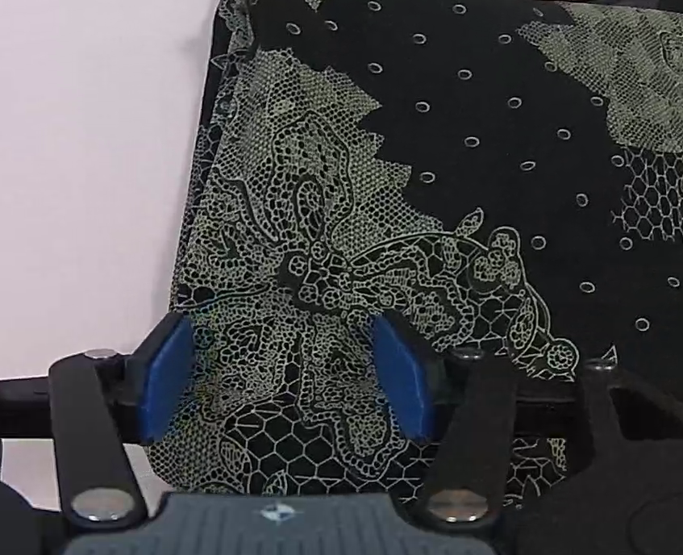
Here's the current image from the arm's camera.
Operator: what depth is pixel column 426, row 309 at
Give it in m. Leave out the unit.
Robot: 0.159
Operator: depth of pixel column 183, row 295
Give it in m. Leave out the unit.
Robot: 0.152
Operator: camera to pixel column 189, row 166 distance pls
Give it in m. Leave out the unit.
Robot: 0.167
